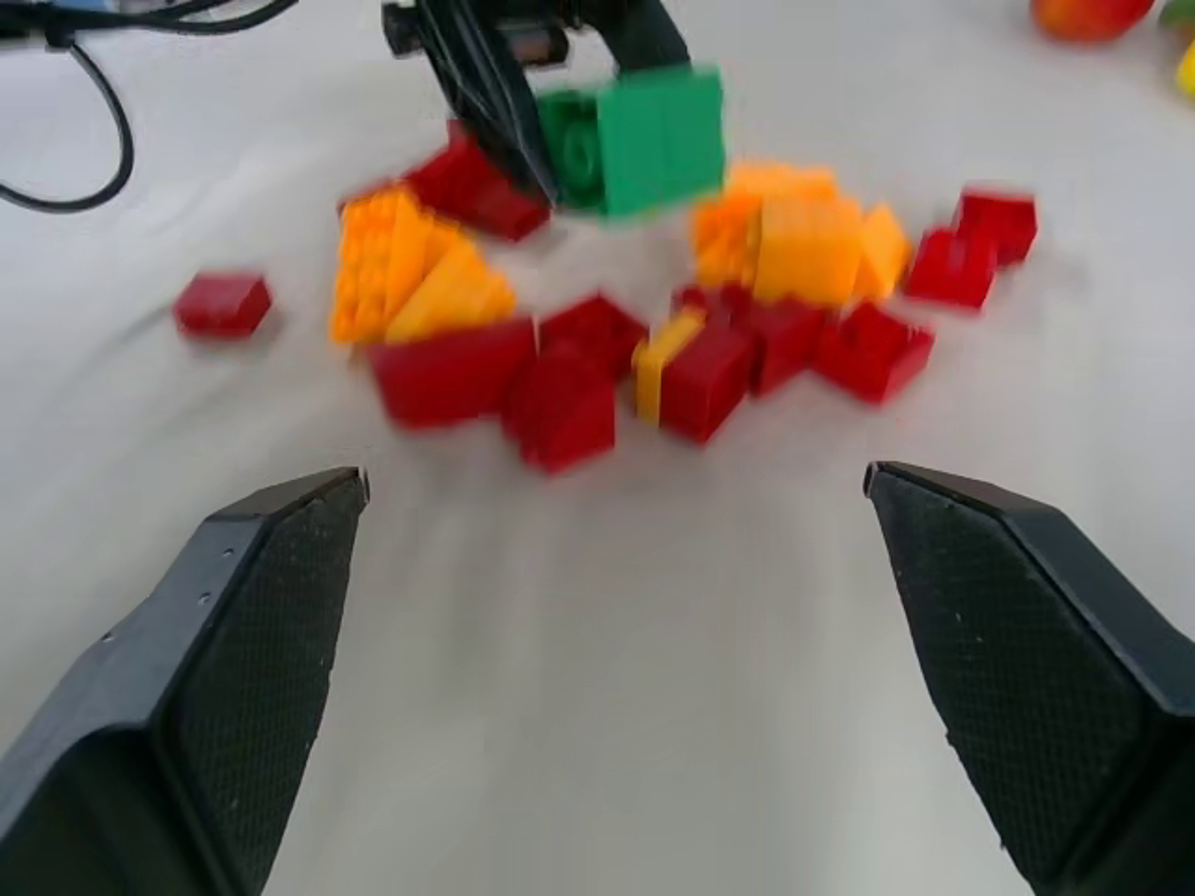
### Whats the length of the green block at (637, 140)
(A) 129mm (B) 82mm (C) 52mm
C

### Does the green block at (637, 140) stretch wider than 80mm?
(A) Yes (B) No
B

